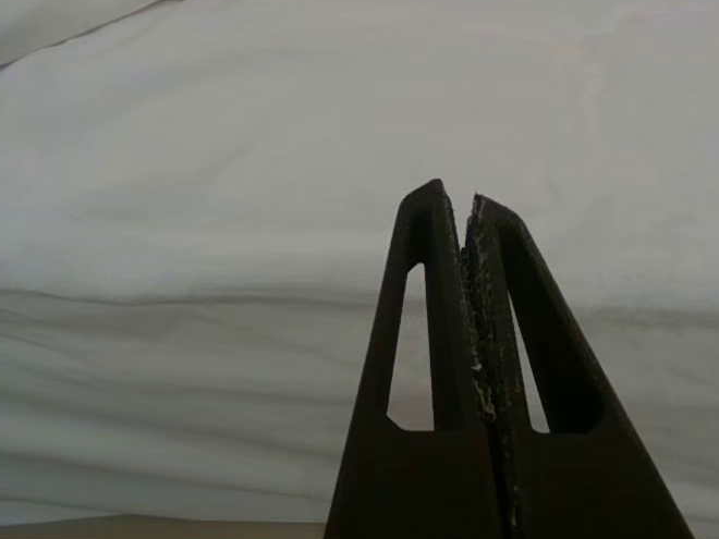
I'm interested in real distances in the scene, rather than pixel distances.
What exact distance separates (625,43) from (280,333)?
0.680ft

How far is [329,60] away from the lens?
0.31 metres

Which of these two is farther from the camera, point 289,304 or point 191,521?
point 191,521

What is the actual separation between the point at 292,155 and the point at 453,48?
92 mm

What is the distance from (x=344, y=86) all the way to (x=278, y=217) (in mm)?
67

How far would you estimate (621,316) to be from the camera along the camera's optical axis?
0.28 m

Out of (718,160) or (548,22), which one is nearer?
(718,160)

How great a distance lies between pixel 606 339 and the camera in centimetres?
28.9

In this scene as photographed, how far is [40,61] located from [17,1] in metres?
0.03

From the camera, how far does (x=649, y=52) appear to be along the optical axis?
0.32 m

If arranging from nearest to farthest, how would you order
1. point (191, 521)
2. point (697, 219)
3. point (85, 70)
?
point (697, 219), point (85, 70), point (191, 521)

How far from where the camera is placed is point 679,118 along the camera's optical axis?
0.29 metres

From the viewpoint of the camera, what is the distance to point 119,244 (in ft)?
0.96

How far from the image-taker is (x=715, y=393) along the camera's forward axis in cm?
29.9

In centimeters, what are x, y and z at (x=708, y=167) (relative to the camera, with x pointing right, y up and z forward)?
(14.6, 4.3, 28.3)

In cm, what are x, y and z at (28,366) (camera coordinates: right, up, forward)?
(-15.1, -4.4, 33.7)

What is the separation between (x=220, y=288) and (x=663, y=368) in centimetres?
18.9

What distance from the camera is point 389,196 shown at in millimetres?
284

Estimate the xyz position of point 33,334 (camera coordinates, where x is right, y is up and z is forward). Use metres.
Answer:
(-0.143, -0.029, 0.324)

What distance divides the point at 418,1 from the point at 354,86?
0.221 ft

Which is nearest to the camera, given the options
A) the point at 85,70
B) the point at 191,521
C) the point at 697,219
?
the point at 697,219

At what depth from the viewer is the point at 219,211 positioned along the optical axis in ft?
0.95

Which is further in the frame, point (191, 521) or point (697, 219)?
point (191, 521)
